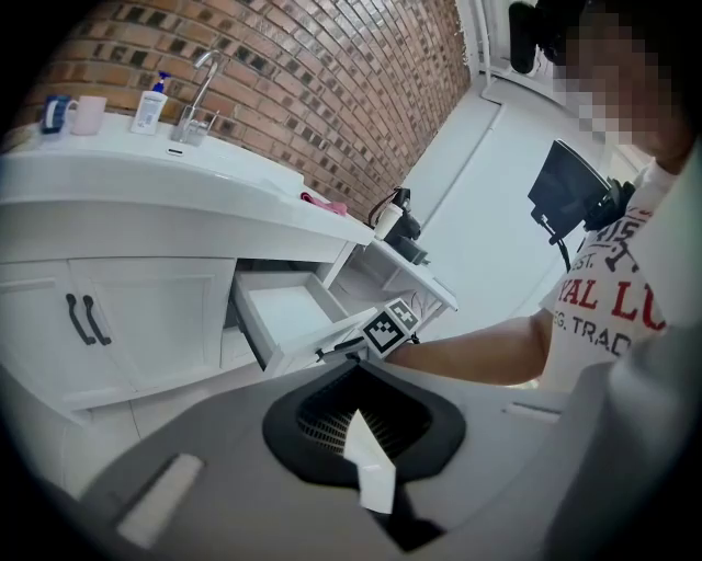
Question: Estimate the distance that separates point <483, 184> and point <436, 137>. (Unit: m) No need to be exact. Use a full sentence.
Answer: Between point <483, 184> and point <436, 137>, the distance is 0.66 m.

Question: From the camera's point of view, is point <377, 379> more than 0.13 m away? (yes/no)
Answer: No.

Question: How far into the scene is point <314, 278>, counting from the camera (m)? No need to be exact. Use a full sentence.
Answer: Point <314, 278> is at a depth of 0.54 m.

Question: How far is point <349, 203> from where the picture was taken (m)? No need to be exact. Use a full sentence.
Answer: The range from the camera to point <349, 203> is 1.10 m.

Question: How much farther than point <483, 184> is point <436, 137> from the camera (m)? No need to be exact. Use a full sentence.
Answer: Taking point <483, 184> as the reference, point <436, 137> is farther away by 0.17 m.

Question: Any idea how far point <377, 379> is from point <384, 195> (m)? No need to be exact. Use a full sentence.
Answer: The estimated distance from point <384, 195> to point <377, 379> is 1.47 m.

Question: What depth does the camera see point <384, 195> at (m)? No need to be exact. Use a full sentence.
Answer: From where the picture was taken, point <384, 195> is about 1.32 m away.

